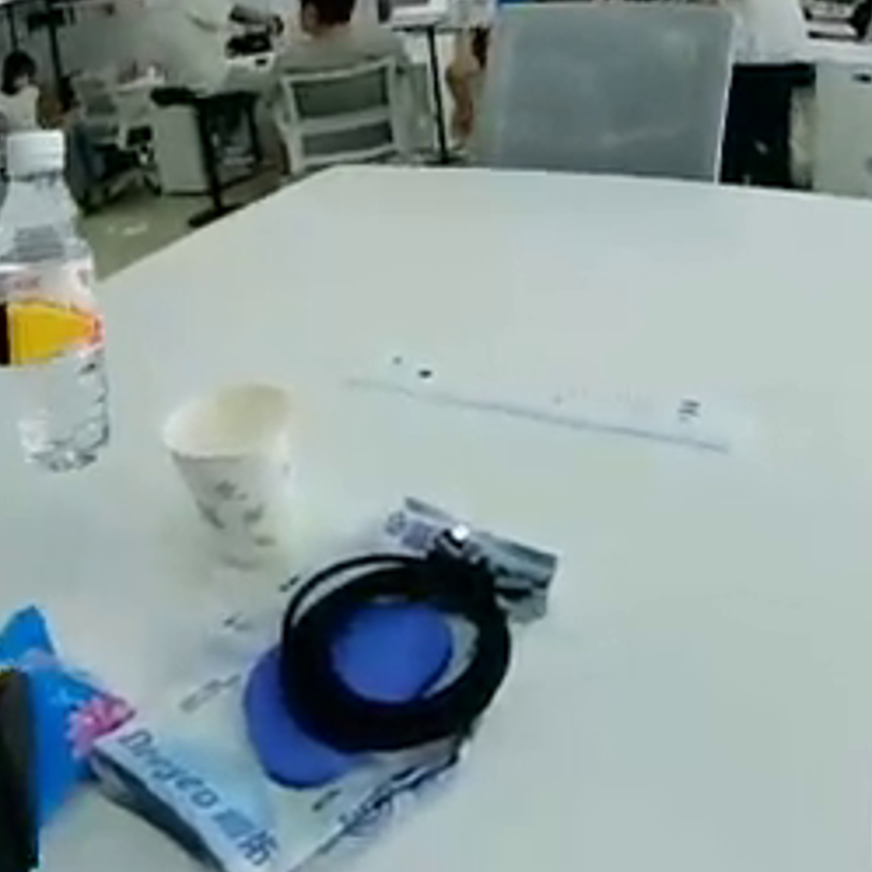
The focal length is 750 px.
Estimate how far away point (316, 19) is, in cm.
272.8
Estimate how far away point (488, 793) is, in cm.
26.6
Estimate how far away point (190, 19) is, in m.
3.511
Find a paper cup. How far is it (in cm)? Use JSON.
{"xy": [229, 467], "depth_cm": 36.1}
